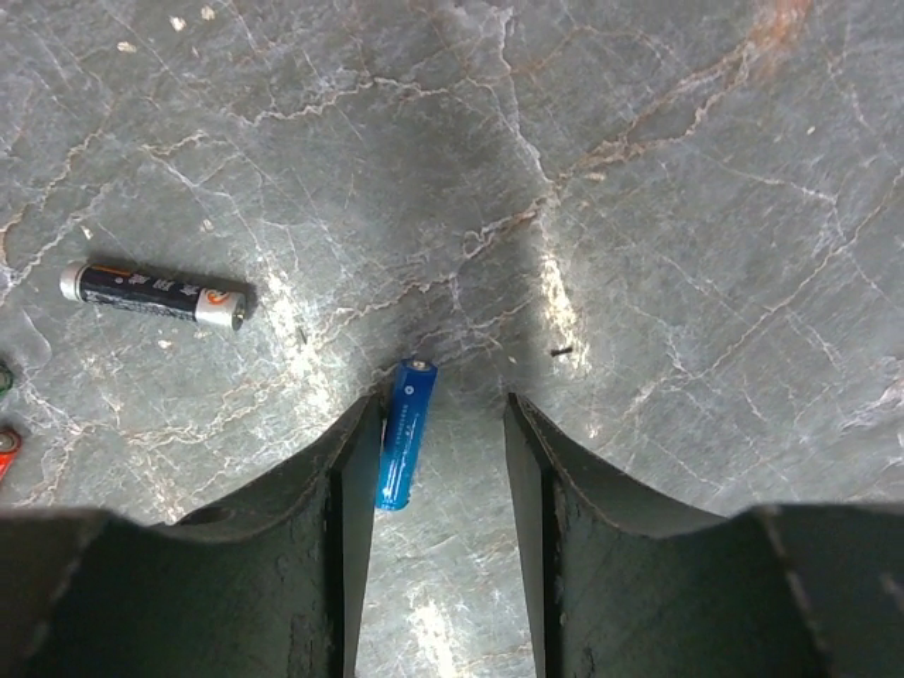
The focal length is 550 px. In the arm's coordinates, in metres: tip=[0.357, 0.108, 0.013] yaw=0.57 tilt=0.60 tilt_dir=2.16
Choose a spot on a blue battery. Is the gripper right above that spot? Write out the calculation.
Blue battery: pixel (415, 375)
Where the gripper would land: (441, 402)
Offset right in the image ≈ -0.007 m
Offset up in the image ≈ 0.010 m
Image right, in the arm's axes = (cos(yaw), sin(yaw)) = (cos(0.57), sin(0.57)) = (0.842, 0.540)
Image up, in the arm's axes = (-sin(yaw), cos(yaw)) = (-0.540, 0.842)
Move = offset right × image right + offset up × image up = -0.007 × (0.842, 0.540) + 0.010 × (-0.540, 0.842) = (-0.011, 0.005) m
Goal = tip + move = (0.357, 0.108) + (-0.011, 0.005) = (0.346, 0.113) m
Length of the move = √((-0.011)² + 0.005²) = 0.012 m
Lined up (within 0.02 m)? 0.012 < 0.02, so yes
